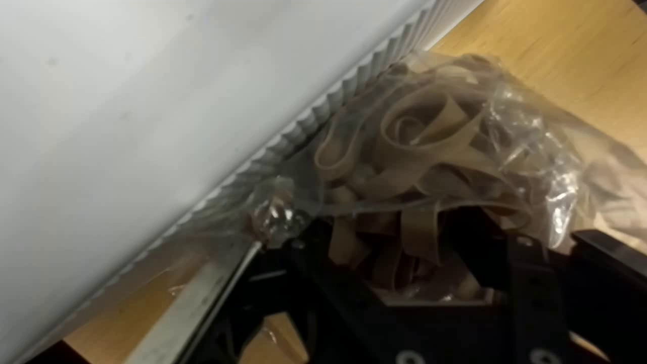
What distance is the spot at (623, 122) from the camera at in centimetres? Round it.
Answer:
The depth is 27cm.
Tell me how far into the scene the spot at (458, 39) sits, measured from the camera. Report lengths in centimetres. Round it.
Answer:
The depth is 26cm.
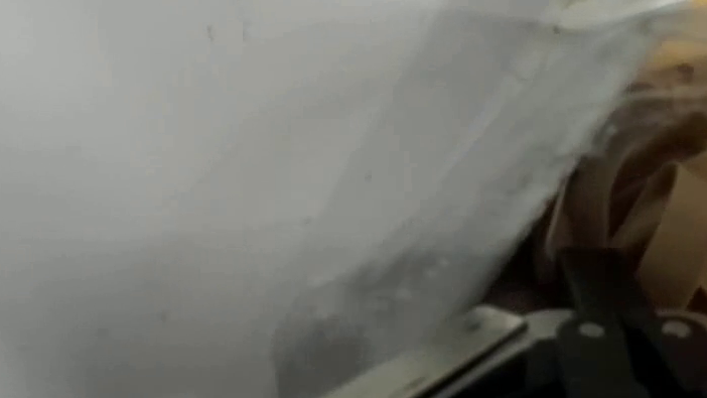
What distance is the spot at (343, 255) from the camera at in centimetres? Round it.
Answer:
The depth is 17cm.
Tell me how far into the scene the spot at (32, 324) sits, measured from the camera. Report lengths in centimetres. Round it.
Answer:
The depth is 20cm.
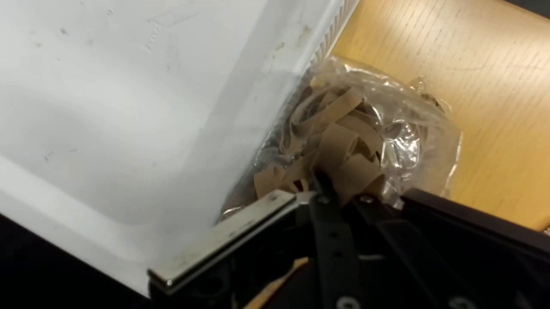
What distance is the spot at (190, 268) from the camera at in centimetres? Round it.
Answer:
The depth is 9cm.
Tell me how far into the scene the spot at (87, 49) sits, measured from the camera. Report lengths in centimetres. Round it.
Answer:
The depth is 23cm.
